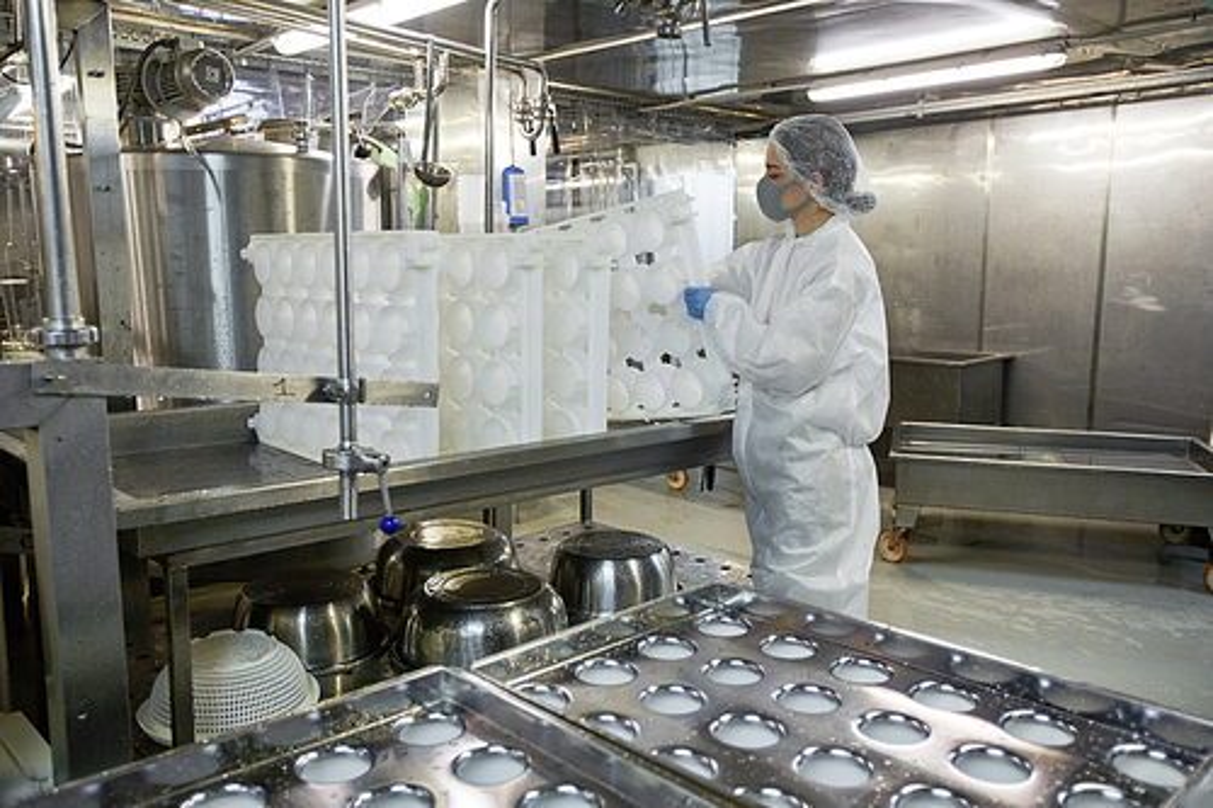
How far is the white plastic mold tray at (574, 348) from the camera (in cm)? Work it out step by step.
Endpoints: (574, 234), (578, 435)
Actual span ≈ 35.9 cm
Span in the image = √((578 - 574)² + (435 - 234)²) = 201 px
Focal length ≈ 920 px
Distance from the camera = focal length × actual span / span in the image = 920 × 35.9 / 201 = 164.3 cm
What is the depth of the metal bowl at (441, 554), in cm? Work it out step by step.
Endpoints: (373, 590), (509, 539)
Actual span ≈ 31.7 cm
Span in the image = √((509 - 373)² + (590 - 539)²) = 145 px
Distance from the camera = focal length × actual span / span in the image = 920 × 31.7 / 145 = 201.1 cm
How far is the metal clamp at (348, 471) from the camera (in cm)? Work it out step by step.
Endpoints: (382, 453), (383, 533)
Actual span ≈ 9.3 cm
Span in the image = √((383 - 382)² + (533 - 453)²) = 80 px
Distance from the camera = focal length × actual span / span in the image = 920 × 9.3 / 80 = 107.0 cm
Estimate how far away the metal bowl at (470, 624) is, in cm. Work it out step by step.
Endpoints: (394, 652), (555, 589)
Actual span ≈ 27.9 cm
Span in the image = √((555 - 394)² + (652 - 589)²) = 173 px
Distance from the camera = focal length × actual span / span in the image = 920 × 27.9 / 173 = 148.4 cm
